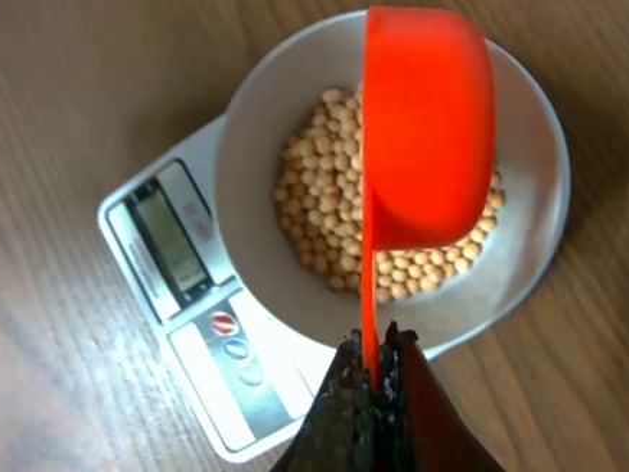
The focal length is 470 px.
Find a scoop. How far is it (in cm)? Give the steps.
Location: (429, 80)
Edge pixels: (364, 197), (486, 198)
Span in the image = √((486 − 364)² + (198 − 197)²) = 122 px
Real span ≈ 2.6 cm
Depth = focal length × real span / span in the image = 470 × 2.6 / 122 = 10.0 cm
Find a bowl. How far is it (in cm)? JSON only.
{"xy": [313, 62], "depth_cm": 17.5}
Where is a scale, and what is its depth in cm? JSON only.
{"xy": [248, 368], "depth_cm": 22.8}
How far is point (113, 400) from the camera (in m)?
0.254
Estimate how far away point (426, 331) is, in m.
0.165
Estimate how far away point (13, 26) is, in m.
0.273
